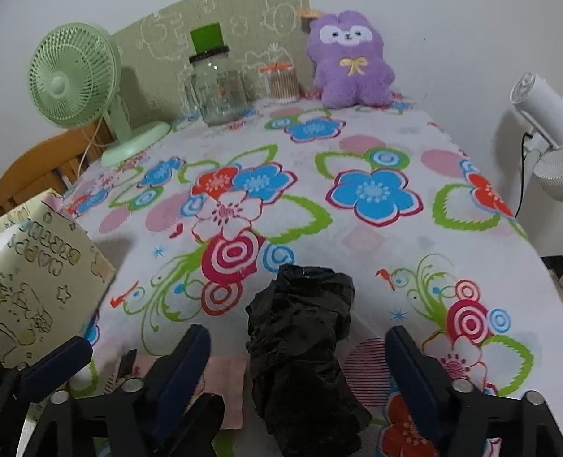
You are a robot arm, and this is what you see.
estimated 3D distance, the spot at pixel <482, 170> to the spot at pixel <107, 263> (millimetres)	818
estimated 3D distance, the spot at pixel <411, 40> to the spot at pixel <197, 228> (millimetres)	557
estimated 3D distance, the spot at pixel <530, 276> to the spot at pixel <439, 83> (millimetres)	531
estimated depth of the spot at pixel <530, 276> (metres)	0.130
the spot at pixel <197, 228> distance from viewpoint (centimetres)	23.8
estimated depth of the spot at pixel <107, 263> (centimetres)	20.8
